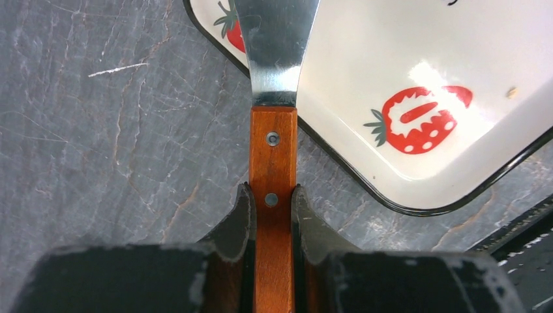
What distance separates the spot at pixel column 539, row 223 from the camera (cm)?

Approximately 19 cm

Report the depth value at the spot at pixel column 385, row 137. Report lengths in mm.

Approximately 203 mm

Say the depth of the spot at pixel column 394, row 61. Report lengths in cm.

Approximately 19 cm

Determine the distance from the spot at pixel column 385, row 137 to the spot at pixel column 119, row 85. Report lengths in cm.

Approximately 24 cm

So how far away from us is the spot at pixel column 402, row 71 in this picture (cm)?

Approximately 19 cm

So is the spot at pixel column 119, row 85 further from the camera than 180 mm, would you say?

Yes

